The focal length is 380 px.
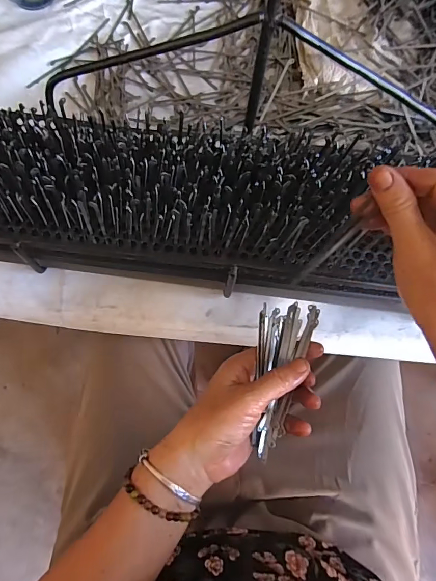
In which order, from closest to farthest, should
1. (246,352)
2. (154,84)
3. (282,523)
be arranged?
(246,352) → (282,523) → (154,84)

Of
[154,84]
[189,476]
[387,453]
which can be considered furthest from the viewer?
[154,84]

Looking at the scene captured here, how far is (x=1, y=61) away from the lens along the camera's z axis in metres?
0.499

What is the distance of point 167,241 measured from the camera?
360 mm

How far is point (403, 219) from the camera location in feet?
0.820

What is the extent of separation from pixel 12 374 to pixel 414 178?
1005mm

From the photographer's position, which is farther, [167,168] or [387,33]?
[387,33]

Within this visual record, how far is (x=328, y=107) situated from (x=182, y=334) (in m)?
0.347

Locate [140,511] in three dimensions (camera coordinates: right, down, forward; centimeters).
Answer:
(-5.6, 15.8, 27.9)

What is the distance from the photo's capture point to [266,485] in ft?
1.352

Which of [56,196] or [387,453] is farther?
[387,453]

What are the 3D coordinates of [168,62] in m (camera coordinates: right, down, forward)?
(-0.071, -0.321, 0.525)

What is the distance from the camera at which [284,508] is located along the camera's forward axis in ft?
1.385

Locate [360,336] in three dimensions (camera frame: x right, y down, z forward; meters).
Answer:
(0.153, 0.049, 0.428)

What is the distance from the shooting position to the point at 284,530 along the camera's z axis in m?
0.392

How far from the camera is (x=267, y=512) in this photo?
41.8cm

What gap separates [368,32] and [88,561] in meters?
0.681

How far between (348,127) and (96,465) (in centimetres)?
49.6

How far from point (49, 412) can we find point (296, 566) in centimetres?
74.5

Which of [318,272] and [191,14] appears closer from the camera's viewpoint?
[318,272]

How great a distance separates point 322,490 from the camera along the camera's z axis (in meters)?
0.414

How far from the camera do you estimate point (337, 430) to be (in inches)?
18.05

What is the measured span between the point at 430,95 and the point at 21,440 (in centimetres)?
106.3
